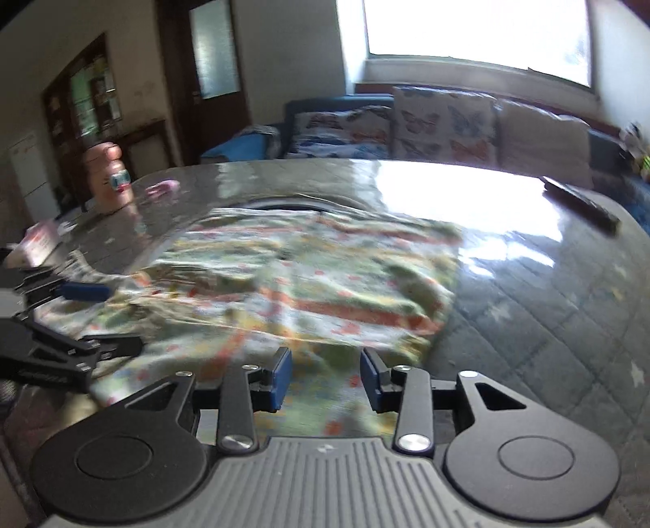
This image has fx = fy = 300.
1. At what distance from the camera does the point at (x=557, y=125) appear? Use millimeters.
It's roughly 1136 millimeters from the lens.
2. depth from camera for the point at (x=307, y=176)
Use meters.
That's 0.500 meters.
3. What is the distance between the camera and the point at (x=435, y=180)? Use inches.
That's 17.5 inches.
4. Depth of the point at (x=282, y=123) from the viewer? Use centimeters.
180.9 centimeters.
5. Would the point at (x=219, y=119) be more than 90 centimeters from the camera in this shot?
yep
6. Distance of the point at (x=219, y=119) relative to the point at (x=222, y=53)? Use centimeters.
~66.0 centimeters
